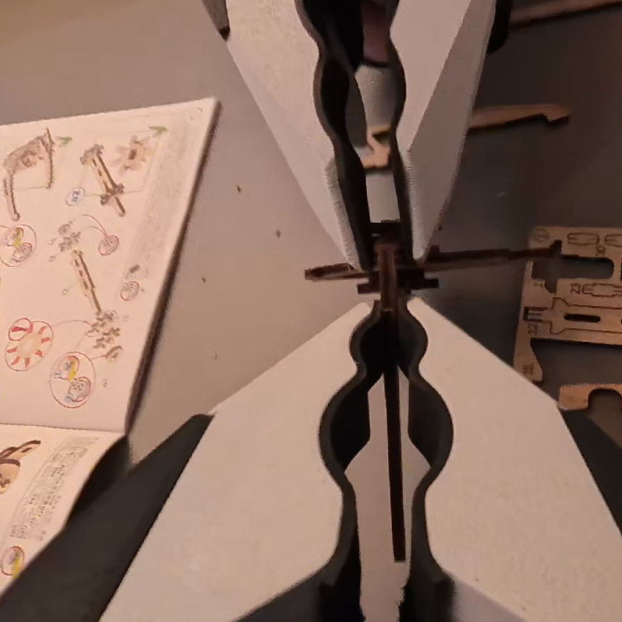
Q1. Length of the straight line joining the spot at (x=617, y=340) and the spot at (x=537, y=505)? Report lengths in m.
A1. 0.112 metres.

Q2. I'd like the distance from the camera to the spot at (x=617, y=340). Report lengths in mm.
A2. 165 millimetres.

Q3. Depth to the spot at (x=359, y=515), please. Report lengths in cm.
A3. 17.6 centimetres.

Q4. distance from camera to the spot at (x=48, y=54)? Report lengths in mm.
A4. 353 millimetres.

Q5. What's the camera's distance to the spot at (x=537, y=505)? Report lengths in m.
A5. 0.074 metres.

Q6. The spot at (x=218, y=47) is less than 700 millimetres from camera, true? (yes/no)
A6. Yes.

